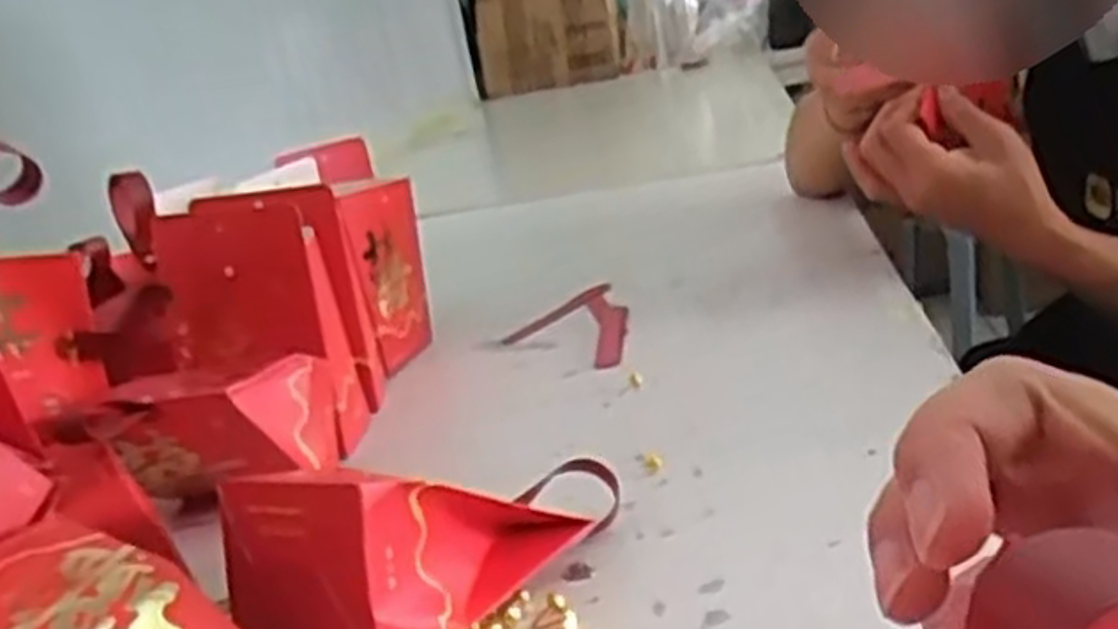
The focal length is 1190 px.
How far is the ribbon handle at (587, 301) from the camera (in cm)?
80.6
